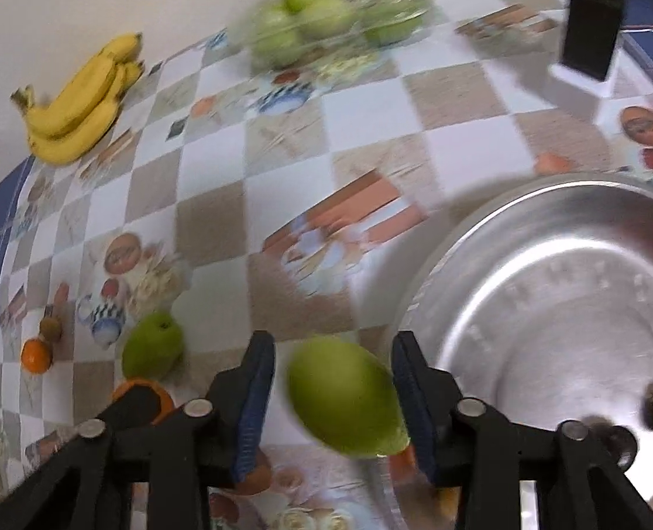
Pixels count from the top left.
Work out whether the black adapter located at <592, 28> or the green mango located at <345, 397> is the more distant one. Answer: the black adapter
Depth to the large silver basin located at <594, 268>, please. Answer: 0.164 m
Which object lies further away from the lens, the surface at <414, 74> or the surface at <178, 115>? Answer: the surface at <178, 115>
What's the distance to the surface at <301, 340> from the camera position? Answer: 0.209 m
